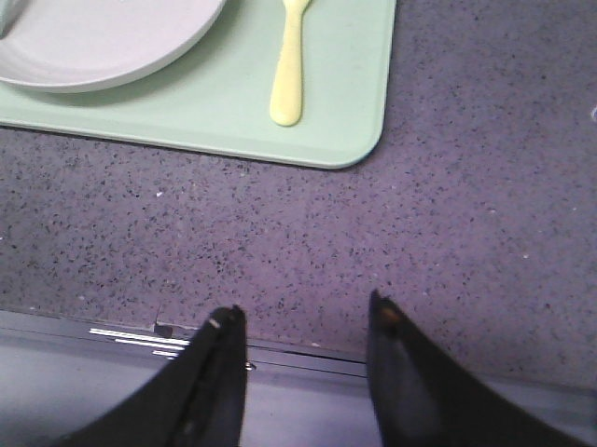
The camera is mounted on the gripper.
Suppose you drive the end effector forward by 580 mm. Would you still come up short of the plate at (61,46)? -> no
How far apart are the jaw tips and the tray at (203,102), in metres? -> 0.249
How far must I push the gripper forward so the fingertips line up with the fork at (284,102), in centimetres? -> 23.0
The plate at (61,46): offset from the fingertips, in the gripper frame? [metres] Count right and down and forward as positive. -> [-0.181, -0.066, 0.270]
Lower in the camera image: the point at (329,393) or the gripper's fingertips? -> the point at (329,393)
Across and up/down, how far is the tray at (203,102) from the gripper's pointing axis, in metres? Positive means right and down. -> [-0.070, -0.029]
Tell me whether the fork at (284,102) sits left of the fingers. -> yes
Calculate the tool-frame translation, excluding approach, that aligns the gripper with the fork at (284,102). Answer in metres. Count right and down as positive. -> [-0.012, -0.030]
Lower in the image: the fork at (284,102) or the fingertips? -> the fingertips
